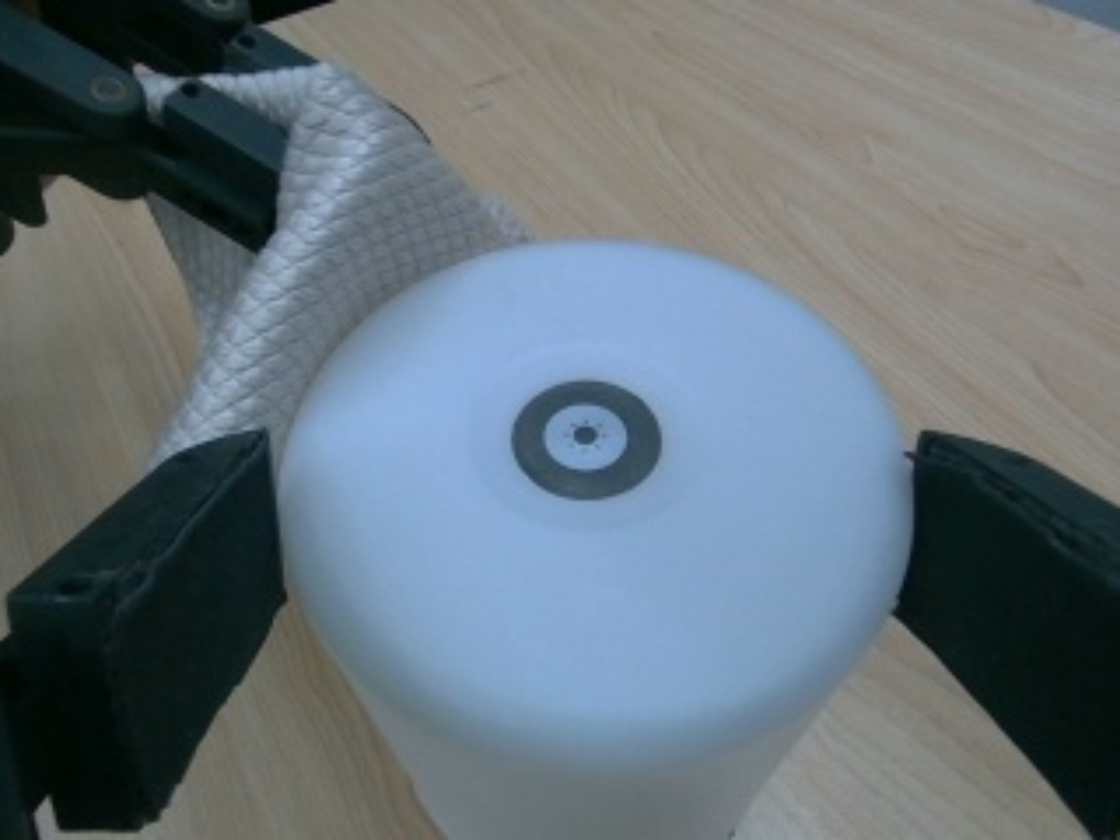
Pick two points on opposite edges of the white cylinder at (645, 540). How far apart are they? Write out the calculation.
Real size: about 6.9 cm
Edge pixels: (285, 540), (908, 540)
Size in the image = 908 - 285 = 623 px
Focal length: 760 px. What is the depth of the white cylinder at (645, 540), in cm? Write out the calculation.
Distance from the camera = focal length * real size / size in the image = 760 * 6.9 / 623 = 8.4 cm
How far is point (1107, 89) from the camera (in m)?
0.36
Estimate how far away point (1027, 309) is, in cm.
27.2
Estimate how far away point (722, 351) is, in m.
0.10
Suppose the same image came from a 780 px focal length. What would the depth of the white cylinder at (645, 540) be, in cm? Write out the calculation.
Distance from the camera = focal length * real size / size in the image = 780 * 6.9 / 623 = 8.6 cm
